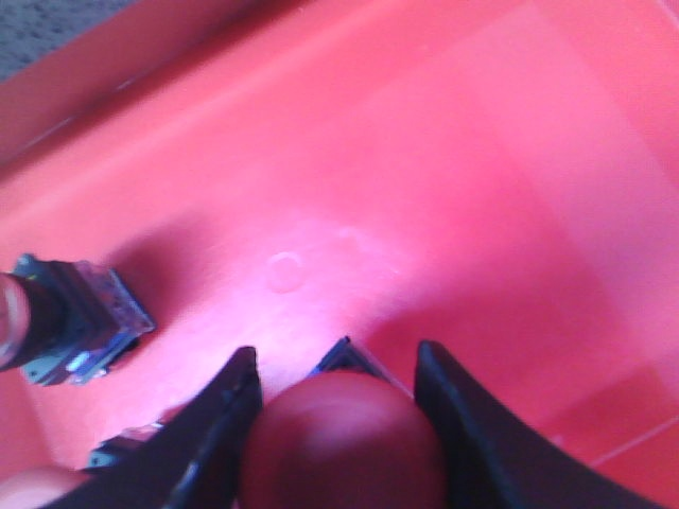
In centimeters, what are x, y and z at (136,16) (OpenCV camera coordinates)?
(-6.8, -7.7, 17.9)

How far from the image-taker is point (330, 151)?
0.679 feet

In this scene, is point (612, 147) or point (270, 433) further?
point (612, 147)

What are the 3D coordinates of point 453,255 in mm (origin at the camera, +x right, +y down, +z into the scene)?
(43, 5, 192)

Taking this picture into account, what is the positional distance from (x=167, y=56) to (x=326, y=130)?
70 mm

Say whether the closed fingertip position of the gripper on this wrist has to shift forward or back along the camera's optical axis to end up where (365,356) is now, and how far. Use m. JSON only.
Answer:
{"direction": "forward", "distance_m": 0.063}

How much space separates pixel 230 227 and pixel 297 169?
0.035 meters

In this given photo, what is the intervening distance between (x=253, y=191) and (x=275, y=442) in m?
0.134

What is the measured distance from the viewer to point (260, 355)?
0.348ft

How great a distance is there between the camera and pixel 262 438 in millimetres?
90

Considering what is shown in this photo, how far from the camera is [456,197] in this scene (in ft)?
0.640

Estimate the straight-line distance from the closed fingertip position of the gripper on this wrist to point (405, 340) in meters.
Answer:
0.076

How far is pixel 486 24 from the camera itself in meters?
0.205

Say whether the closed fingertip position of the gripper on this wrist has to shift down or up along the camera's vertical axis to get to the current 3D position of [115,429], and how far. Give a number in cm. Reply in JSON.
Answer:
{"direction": "down", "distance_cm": 4.0}

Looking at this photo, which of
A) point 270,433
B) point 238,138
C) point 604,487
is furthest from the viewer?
point 238,138

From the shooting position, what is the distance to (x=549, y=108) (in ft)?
0.639

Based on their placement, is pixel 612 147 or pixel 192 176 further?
pixel 192 176

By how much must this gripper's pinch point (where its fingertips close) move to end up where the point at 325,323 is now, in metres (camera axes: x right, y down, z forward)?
(-0.007, -0.001, 0.079)

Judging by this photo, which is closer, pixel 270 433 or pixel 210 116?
pixel 270 433

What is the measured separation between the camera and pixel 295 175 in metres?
0.208

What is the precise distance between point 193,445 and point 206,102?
173mm

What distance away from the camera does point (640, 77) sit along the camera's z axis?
0.191m

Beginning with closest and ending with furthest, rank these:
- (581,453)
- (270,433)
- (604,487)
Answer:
(604,487)
(270,433)
(581,453)

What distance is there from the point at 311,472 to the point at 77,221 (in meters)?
0.176

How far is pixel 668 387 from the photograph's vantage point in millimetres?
172

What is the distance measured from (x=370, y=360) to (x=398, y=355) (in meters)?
0.013

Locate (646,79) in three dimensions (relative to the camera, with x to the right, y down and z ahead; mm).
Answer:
(112, -59, 190)
